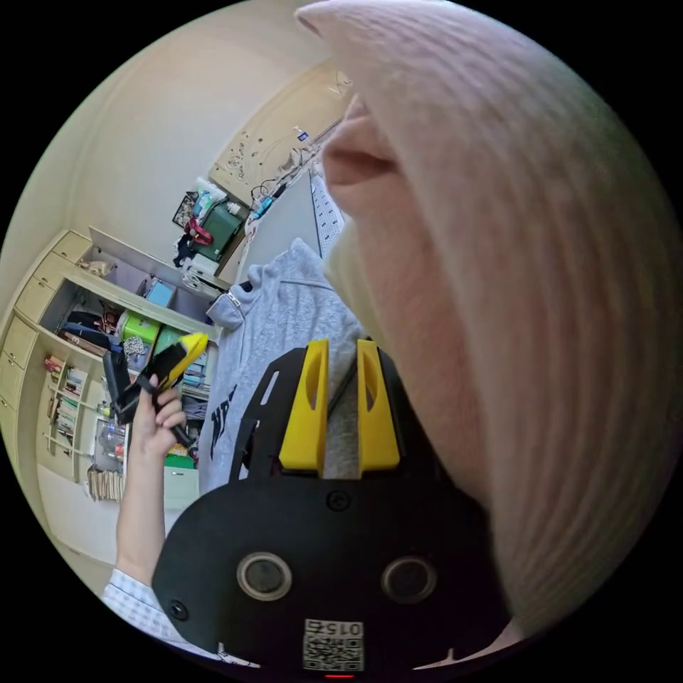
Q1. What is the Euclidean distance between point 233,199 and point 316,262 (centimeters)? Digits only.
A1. 280.8

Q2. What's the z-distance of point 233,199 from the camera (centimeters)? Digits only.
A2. 202.1

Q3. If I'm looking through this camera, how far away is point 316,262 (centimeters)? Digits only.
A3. 43.0

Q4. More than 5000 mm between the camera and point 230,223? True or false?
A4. false

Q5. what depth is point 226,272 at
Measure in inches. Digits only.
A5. 86.1

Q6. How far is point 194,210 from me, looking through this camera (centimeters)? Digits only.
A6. 179.9

